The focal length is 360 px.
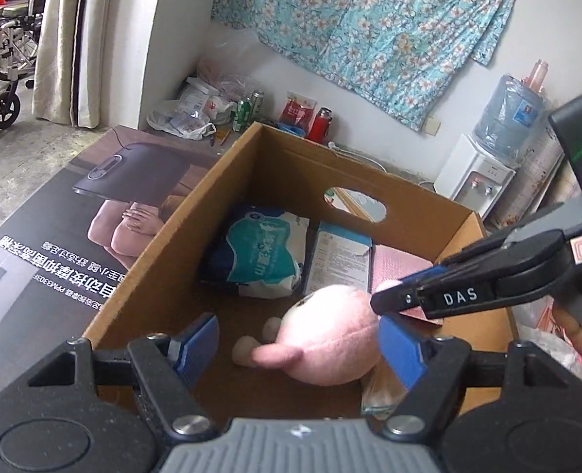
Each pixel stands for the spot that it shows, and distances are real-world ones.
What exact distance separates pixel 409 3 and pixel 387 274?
5.214 ft

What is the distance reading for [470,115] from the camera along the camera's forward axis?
1676 millimetres

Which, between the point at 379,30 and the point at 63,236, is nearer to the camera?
the point at 63,236

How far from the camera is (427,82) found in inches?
63.30

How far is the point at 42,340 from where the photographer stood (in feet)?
0.969

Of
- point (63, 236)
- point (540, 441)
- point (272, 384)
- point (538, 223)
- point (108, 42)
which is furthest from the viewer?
point (108, 42)

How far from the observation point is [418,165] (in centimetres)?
191.4

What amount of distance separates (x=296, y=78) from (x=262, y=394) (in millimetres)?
1743

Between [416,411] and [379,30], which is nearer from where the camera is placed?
[416,411]

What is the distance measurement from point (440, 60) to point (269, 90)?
90.3cm

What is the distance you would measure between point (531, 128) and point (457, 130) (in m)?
0.420

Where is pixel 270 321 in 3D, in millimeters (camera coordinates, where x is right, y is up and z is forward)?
(-18, -73, 310)

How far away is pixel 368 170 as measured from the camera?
0.412 meters

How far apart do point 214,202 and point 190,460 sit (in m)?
0.281

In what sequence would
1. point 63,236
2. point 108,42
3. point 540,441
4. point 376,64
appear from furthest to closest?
1. point 376,64
2. point 108,42
3. point 63,236
4. point 540,441

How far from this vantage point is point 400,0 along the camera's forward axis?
1.402m

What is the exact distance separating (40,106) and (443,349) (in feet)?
5.894

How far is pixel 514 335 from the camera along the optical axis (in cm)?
25.8

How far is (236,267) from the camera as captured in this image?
12.74 inches

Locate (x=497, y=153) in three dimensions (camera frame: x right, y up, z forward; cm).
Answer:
(100.5, 40.5, 153.3)

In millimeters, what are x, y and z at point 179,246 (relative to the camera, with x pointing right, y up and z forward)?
(-80, -7, 254)

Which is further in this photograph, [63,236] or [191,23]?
[191,23]

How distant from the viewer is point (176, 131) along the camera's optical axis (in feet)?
4.970
